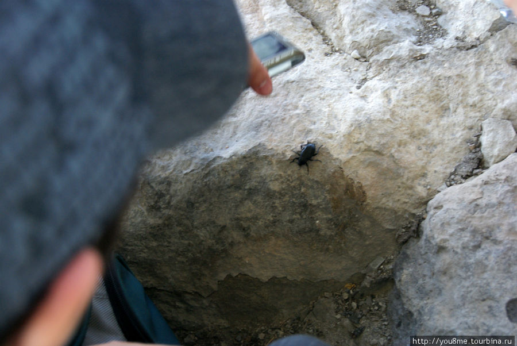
How far does the phone screen lie from the point of view of this shot, in cm? Round it. -> 65 cm from the camera.
i need the depth for the mobile phone
Measure in cm. Round it. -> Estimated at 64 cm.
How far is the phone screen at (x=267, y=46) located from the spot at (x=332, y=273), in cm? Round it. -> 27 cm or so.
Tell me how far it is between the mobile phone at (x=277, y=53) and the spot at (x=119, y=104). Measure in cm. Round it. -> Around 33 cm.
